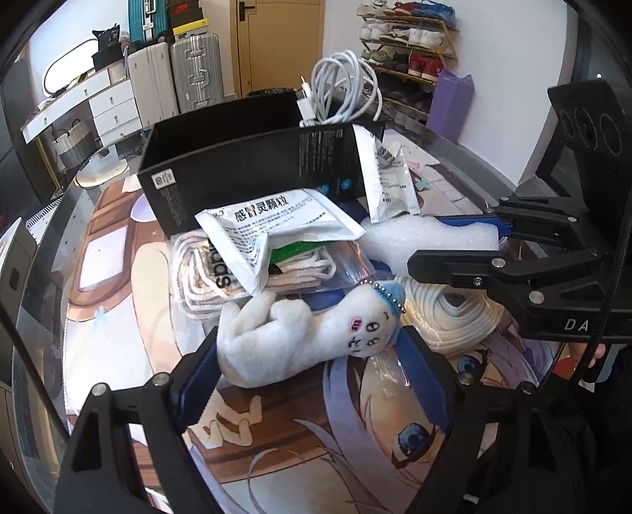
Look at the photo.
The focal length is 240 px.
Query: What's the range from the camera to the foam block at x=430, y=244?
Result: The depth is 12.6 cm.
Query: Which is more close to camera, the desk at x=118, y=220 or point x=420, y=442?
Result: Point x=420, y=442, by the look of it.
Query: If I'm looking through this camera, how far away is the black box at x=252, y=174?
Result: Approximately 14.6 cm.
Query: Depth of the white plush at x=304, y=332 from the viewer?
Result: Looks like 9.7 cm.
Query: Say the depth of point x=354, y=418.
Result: Point x=354, y=418 sits about 10.4 cm away.
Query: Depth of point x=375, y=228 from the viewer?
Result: It's about 14.9 cm away.
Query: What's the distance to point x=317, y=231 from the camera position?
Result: About 13.0 cm.
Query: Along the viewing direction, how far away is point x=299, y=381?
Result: Approximately 11.6 cm.
